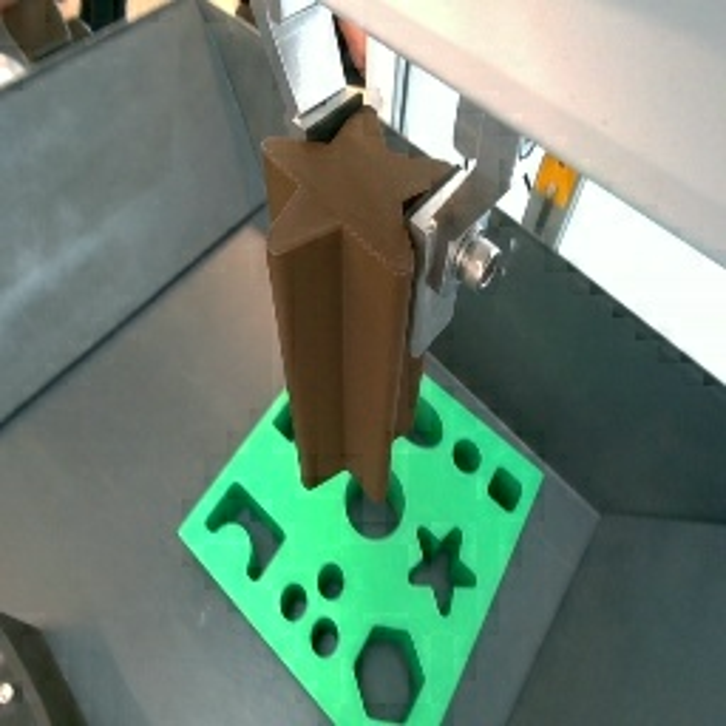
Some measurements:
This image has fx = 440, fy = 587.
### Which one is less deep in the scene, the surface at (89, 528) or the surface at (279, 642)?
the surface at (279, 642)

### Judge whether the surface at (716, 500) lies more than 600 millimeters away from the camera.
no

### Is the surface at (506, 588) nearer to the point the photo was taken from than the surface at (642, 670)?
no

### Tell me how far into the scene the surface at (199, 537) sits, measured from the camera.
about 367 millimeters

